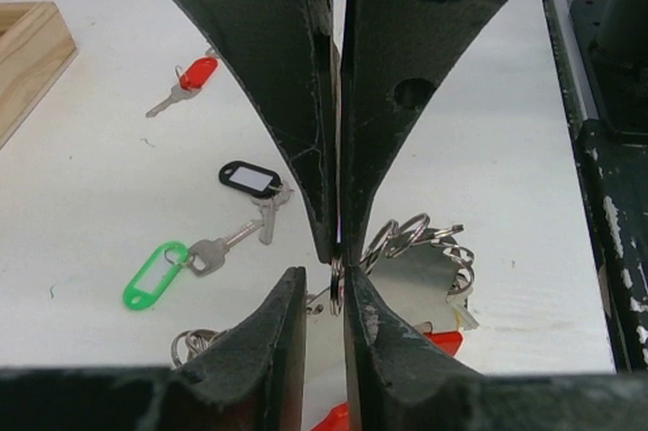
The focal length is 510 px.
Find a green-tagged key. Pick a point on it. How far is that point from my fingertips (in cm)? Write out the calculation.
Where the fingertips would meet: pixel (322, 271), depth ≈ 14.9 cm
Green-tagged key: pixel (167, 259), depth ≈ 30.0 cm
Ahead = object depth − fingertip depth = 30.0 − 14.9 = 15.1 cm
Right of the fingertips ≈ -9.3 cm
Down from the fingertips ≈ 1.3 cm
Straight-line distance = √(ahead² + right² + down²) = √(15.1² + (-9.3)² + 1.3²) = 17.8 cm
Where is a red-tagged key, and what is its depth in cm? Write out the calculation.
Location: (194, 79)
Edge pixels: (179, 83), (217, 65)
Size in the image = √((217 − 179)² + (83 − 65)²) = 42 px
Actual size ≈ 3.7 cm
Depth = focal length × actual size / size in the image = 510 × 3.7 / 42 = 44.9 cm
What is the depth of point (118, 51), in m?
0.487
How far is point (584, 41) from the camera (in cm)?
41.7
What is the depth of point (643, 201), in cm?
30.4
